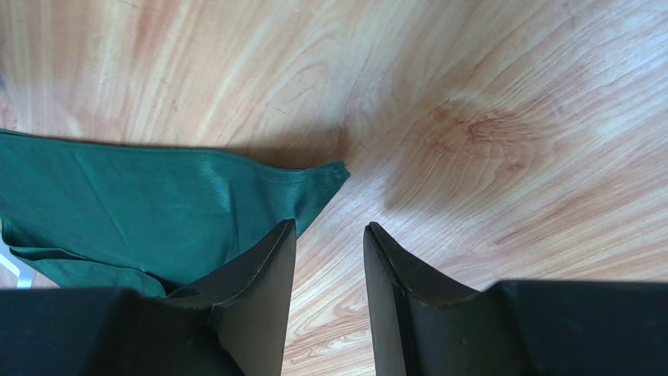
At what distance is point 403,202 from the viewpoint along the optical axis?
0.150 m

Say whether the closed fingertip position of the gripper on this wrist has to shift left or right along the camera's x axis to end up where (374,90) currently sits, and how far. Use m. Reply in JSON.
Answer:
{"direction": "right", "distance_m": 0.018}

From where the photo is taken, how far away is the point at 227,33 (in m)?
0.143

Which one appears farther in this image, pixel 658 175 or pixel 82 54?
pixel 82 54

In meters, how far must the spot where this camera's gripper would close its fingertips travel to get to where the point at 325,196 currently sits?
0.018

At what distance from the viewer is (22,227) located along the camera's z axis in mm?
384

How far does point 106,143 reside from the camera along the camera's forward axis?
22.8 centimetres

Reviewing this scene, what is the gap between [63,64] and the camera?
0.671 ft

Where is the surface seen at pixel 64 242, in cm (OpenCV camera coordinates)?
(-28.3, 5.9, 35.5)

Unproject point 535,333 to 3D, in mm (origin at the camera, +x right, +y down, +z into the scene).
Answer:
(19, 14, 31)

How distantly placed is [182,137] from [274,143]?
6.3 centimetres

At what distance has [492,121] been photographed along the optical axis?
11.6 centimetres

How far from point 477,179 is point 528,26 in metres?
0.054

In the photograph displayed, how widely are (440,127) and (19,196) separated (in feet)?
1.386

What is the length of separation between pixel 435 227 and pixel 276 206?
8.1cm

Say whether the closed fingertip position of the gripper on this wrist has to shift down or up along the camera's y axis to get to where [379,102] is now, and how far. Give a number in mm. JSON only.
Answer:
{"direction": "up", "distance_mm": 50}

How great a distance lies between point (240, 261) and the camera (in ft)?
0.311

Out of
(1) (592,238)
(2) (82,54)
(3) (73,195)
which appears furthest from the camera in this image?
(3) (73,195)

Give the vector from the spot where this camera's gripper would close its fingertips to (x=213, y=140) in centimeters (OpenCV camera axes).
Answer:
(-6.2, -4.2, 3.2)

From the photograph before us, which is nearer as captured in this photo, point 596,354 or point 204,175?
point 596,354

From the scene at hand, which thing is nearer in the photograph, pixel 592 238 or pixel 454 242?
pixel 592 238

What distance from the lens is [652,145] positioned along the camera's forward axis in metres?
0.100

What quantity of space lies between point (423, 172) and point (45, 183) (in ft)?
1.110

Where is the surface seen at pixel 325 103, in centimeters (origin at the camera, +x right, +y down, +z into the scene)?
(-0.2, -3.5, 14.1)

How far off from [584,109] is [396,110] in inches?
2.33

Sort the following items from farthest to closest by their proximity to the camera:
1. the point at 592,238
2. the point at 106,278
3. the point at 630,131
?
the point at 106,278, the point at 592,238, the point at 630,131

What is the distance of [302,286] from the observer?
21.7 cm
